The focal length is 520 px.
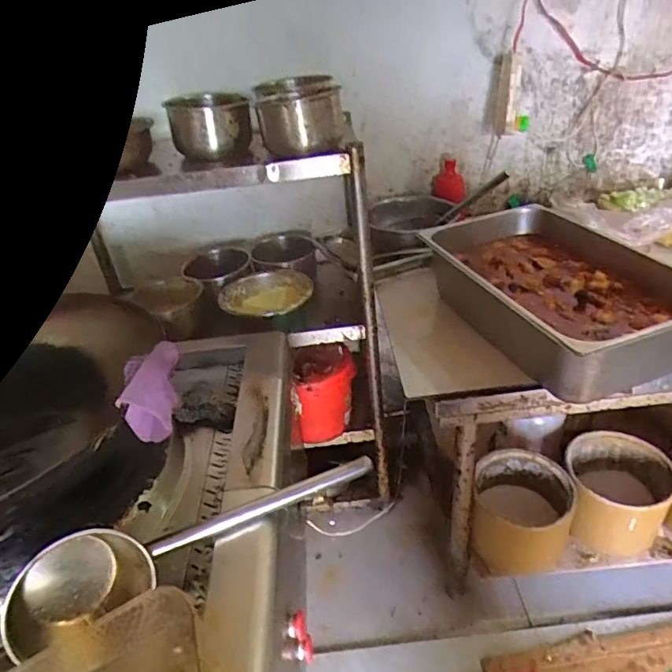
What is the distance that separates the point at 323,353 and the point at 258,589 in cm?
72.6

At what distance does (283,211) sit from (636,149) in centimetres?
101.0

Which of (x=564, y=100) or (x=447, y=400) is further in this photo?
(x=564, y=100)

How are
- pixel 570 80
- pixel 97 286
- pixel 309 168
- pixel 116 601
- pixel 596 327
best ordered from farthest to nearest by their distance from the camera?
1. pixel 97 286
2. pixel 570 80
3. pixel 309 168
4. pixel 596 327
5. pixel 116 601

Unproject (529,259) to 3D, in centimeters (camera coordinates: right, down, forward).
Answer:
(40.8, -16.1, 108.9)

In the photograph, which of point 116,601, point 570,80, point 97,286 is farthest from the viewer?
point 97,286

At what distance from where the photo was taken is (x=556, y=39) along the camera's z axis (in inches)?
46.79

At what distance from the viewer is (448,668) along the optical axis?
1209 millimetres

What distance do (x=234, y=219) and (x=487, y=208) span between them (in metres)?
0.735

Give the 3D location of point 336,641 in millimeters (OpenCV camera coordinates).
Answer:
(1, 770, 1304)

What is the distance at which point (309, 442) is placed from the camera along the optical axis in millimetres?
1398

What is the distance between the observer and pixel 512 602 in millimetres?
1325

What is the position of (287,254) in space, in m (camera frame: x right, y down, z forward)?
(-0.134, -0.226, 1.438)

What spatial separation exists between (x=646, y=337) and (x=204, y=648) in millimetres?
722

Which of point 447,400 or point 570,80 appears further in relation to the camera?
point 570,80

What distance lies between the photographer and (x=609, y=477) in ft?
4.341

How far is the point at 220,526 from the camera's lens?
2.257 ft

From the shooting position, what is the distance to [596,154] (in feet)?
4.640

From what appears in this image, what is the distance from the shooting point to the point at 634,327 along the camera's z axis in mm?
877

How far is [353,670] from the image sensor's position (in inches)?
47.81

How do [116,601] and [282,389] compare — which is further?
[282,389]

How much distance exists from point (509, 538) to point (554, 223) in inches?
27.96

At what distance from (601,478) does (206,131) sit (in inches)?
49.32
